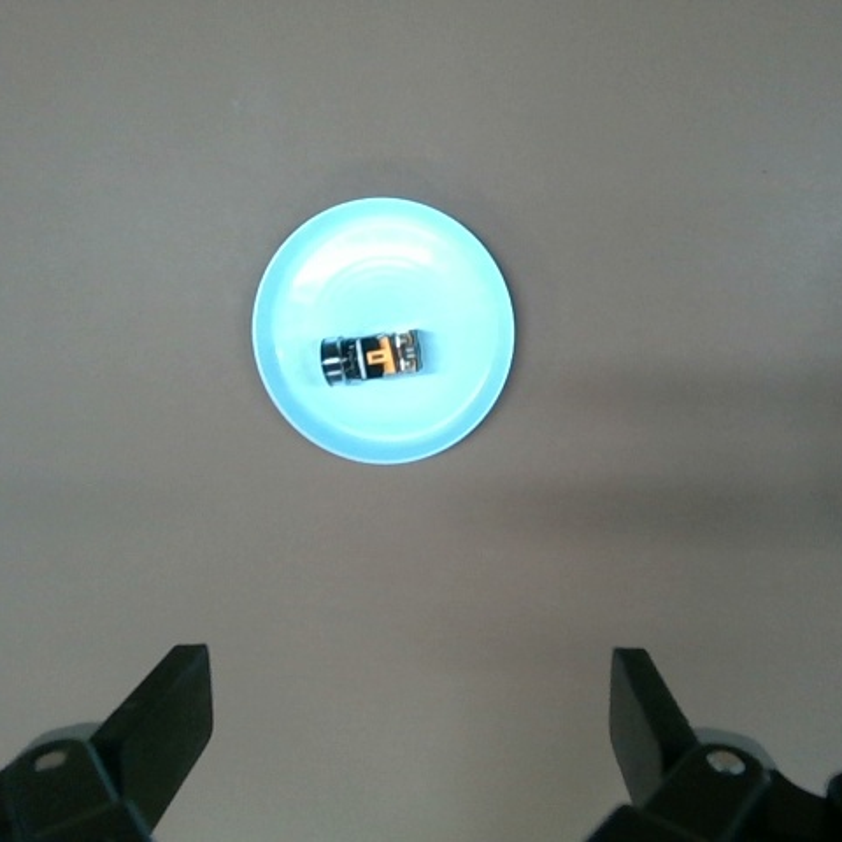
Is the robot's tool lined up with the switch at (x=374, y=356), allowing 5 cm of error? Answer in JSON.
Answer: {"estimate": false}
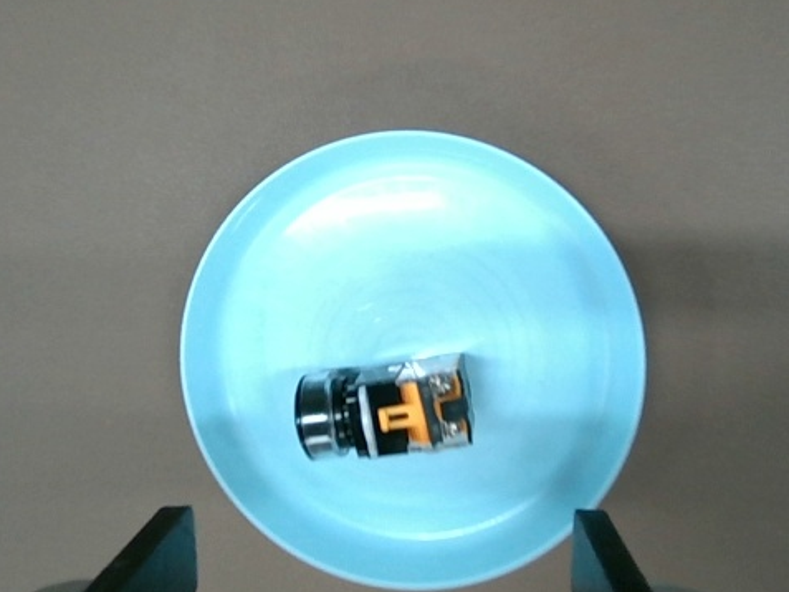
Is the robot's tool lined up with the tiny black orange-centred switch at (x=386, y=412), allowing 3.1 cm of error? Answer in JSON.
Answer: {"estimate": true}
